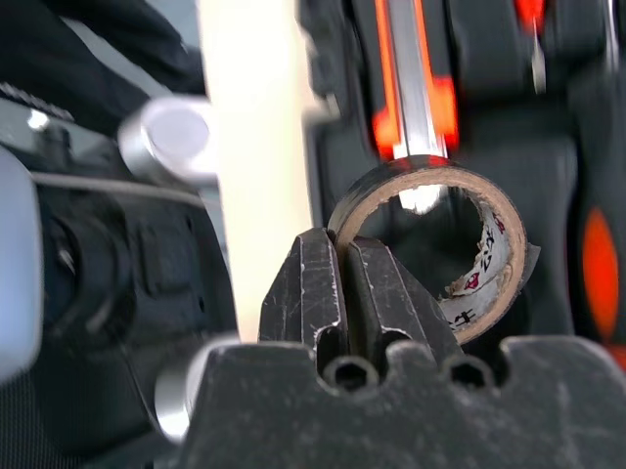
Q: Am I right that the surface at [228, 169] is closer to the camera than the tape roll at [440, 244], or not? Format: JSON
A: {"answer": false}
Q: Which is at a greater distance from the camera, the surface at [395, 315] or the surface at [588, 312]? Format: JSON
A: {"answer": "surface at [588, 312]"}
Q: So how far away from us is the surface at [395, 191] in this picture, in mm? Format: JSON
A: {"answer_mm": 88}
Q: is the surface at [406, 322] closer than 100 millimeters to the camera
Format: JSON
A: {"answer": true}
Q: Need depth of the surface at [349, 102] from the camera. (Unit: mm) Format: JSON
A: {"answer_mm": 128}
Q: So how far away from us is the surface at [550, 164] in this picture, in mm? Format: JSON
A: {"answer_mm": 123}
